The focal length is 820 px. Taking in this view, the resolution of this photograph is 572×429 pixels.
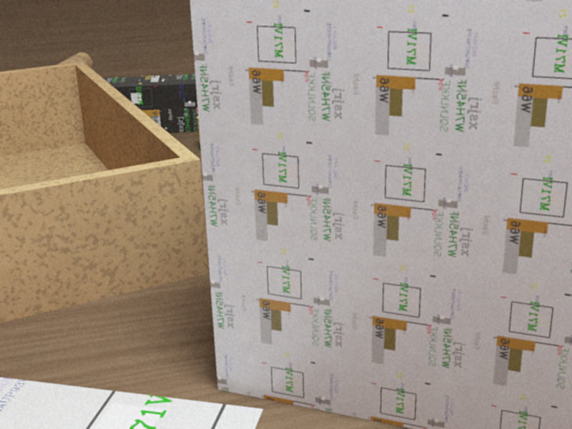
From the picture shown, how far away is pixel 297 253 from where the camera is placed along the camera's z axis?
13.88 inches

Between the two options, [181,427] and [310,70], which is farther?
[181,427]

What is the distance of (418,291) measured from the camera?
1.112 feet

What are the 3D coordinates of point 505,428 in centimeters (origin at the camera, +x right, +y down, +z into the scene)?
(9.3, 9.1, 34.9)

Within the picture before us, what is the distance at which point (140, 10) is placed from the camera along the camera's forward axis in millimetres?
1442

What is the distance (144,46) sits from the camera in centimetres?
115.3

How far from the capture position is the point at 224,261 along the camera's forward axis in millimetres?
368

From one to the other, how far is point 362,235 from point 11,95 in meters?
0.468

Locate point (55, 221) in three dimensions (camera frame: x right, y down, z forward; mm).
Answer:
(-128, 4, 457)

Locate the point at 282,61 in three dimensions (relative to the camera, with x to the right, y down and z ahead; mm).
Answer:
(-2, -60, 321)

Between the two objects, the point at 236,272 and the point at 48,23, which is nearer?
the point at 236,272

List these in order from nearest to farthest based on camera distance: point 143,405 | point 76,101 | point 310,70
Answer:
point 310,70 < point 143,405 < point 76,101

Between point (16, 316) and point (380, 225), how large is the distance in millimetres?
238

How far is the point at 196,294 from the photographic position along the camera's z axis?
1.601ft

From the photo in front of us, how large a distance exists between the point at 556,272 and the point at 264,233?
12.0 cm

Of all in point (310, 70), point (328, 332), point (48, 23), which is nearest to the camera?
point (310, 70)

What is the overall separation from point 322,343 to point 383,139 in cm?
10.1

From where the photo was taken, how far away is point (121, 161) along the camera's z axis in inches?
24.89

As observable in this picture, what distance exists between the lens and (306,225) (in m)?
0.346

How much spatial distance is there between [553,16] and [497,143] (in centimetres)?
4.9

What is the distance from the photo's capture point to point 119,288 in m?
0.489

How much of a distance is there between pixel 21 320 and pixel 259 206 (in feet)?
0.626

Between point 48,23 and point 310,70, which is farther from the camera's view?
point 48,23
